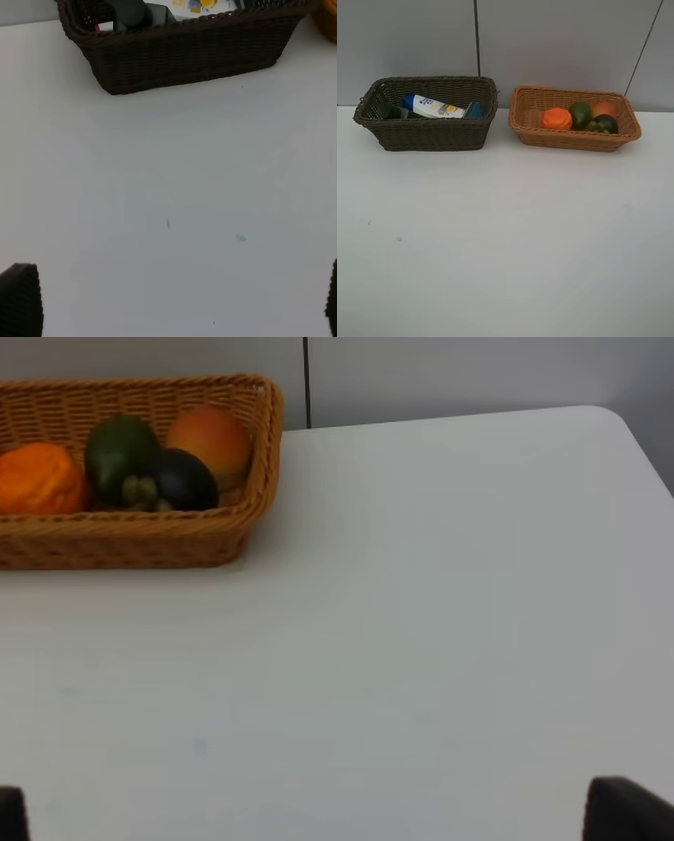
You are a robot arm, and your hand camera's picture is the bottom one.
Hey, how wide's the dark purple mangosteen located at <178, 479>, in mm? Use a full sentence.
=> Width-wise, the dark purple mangosteen located at <178, 479> comes in at 42 millimeters.
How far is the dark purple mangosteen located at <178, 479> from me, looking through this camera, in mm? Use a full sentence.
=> The range from the camera to the dark purple mangosteen located at <178, 479> is 519 millimeters.
